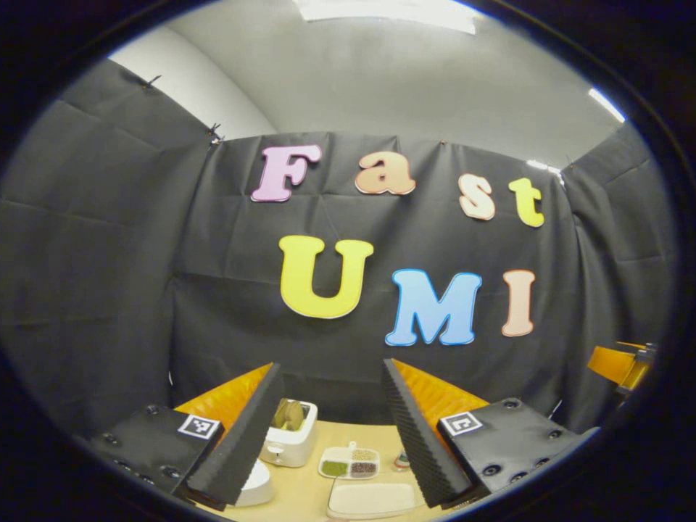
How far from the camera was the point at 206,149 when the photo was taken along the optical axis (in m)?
0.78

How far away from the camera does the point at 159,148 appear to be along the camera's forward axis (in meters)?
0.54

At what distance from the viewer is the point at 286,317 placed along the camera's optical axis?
0.67m

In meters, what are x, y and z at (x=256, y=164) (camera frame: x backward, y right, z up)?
(-0.768, -0.345, 0.424)

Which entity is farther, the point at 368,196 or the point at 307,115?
the point at 307,115

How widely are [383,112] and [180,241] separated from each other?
2205 millimetres

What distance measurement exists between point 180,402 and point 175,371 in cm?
18.6

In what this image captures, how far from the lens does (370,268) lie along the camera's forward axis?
701mm

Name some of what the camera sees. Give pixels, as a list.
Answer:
- white toaster [291,442]
- white rice cooker [255,484]
- wooden table [305,493]

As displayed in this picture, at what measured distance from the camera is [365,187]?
2.431ft

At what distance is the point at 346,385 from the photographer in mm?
643

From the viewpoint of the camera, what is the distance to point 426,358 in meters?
0.65

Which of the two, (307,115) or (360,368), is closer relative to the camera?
(360,368)

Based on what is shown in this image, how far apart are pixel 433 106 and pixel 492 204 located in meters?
1.72

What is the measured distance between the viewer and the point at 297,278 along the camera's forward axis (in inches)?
27.12

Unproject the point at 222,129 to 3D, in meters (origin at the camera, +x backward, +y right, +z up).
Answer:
(-1.021, -0.725, 0.909)

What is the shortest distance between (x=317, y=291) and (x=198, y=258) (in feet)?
1.51
